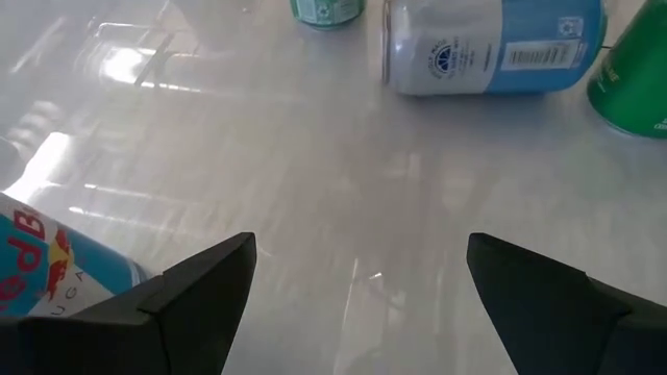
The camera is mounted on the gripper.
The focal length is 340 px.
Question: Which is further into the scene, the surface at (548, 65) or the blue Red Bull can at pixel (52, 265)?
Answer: the surface at (548, 65)

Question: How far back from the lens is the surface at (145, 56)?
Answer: 29.0 cm

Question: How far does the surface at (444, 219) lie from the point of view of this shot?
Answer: 19.3 cm

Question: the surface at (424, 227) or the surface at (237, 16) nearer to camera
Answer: the surface at (424, 227)

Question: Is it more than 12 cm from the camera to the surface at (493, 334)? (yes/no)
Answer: yes

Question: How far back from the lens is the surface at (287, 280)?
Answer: 18.3 cm

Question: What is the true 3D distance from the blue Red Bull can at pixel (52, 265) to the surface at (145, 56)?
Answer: 22.6 cm

